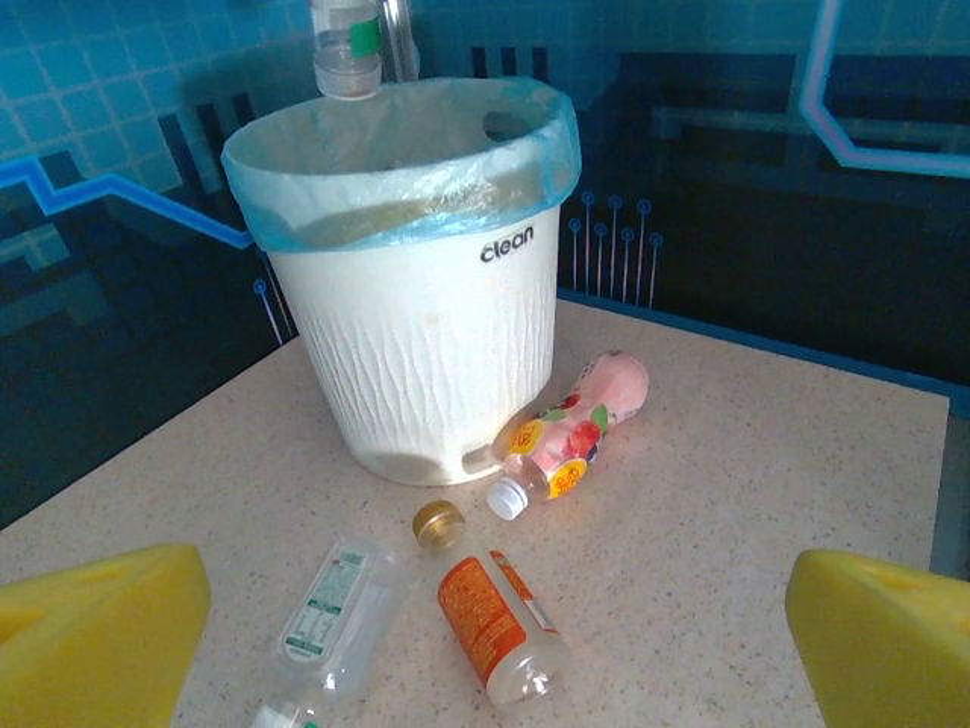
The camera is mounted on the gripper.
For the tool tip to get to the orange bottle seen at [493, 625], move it 0 mm right, 242 mm down and 187 mm forward.
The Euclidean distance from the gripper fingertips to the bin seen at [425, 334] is 351 mm.
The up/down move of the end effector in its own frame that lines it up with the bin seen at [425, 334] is 107 mm down.
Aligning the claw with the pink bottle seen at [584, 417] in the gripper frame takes 78 mm right and 202 mm down.
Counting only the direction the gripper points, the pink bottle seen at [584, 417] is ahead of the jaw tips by 369 mm.
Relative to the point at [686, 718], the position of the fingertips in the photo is higher.
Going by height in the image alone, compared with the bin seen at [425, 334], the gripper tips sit lower.
